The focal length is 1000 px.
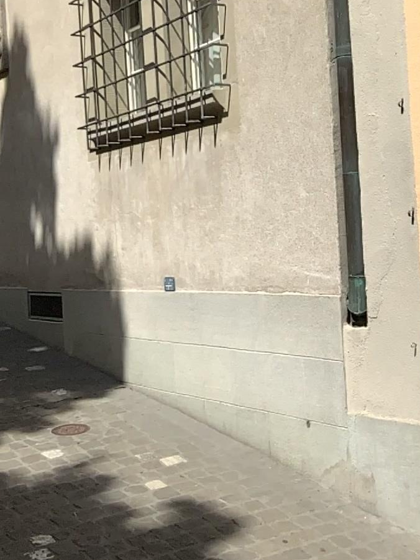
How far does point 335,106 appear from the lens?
13.0 ft

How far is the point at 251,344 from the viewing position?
4.62 metres

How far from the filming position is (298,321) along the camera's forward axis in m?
4.29

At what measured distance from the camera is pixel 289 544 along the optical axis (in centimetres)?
361

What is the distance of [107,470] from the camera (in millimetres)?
4445

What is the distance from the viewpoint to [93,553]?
3.62 metres

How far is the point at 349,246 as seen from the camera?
3.94 metres

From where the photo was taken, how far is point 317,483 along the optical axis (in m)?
4.21

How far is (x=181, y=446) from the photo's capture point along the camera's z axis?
4767mm
